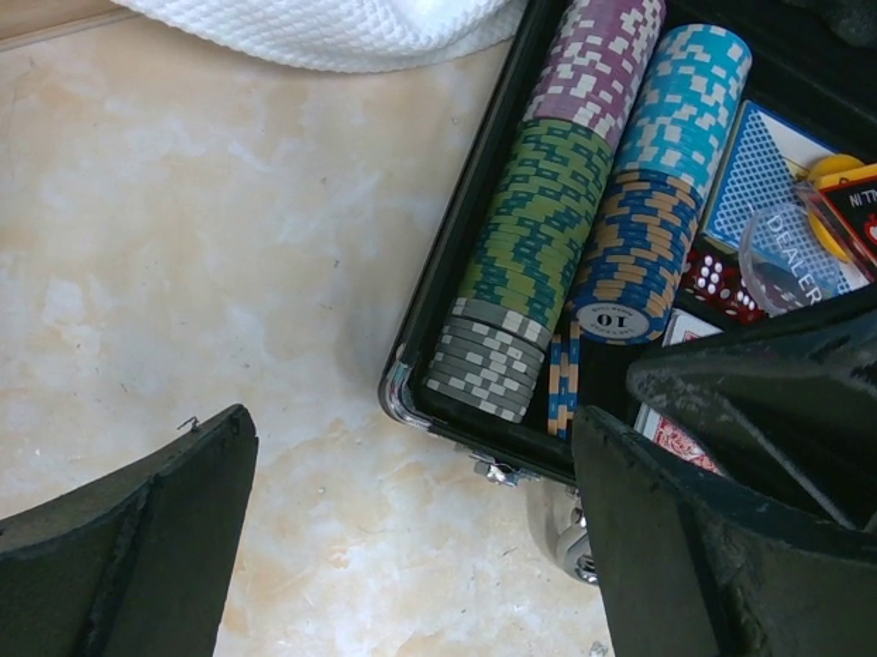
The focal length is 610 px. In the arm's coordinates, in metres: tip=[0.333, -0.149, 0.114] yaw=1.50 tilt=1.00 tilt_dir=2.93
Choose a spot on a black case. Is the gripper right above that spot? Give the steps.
Black case: pixel (824, 83)
Going straight down, the gripper lands at: (360, 413)
Error right in the image ≈ 0.190 m
Error up in the image ≈ 0.140 m
Image right, in the arm's axes = (cos(yaw), sin(yaw)) = (cos(1.50), sin(1.50)) = (0.071, 0.997)
Image up, in the arm's axes = (-sin(yaw), cos(yaw)) = (-0.997, 0.071)
Move = error right × image right + error up × image up = 0.190 × (0.071, 0.997) + 0.140 × (-0.997, 0.071) = (-0.126, 0.199) m
Target = tip + move = (0.333, -0.149) + (-0.126, 0.199) = (0.207, 0.050) m
Length of the move = √((-0.126)² + 0.199²) = 0.236 m
Lined up (within 0.02 m)? 0.236 ≥ 0.02, so no
